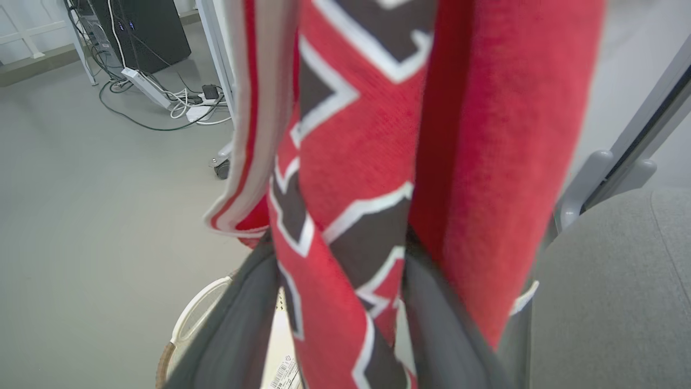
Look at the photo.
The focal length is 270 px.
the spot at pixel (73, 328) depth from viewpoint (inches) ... 20.3
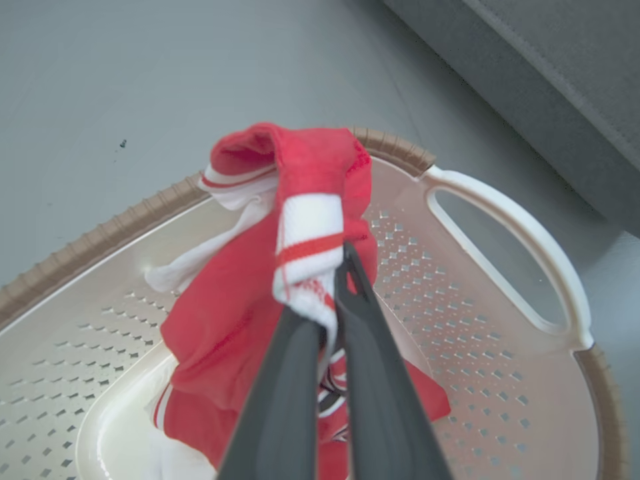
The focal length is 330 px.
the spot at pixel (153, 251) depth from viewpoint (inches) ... 6.5
